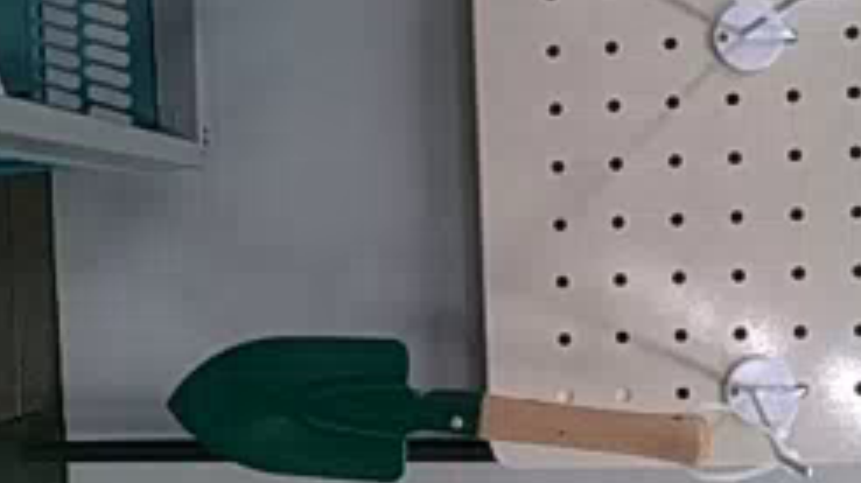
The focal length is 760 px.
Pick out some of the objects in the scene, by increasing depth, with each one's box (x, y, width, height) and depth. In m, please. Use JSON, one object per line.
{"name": "green garden trowel", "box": [168, 336, 542, 147], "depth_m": 0.322}
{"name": "white hook", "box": [693, 357, 119, 126], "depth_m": 0.371}

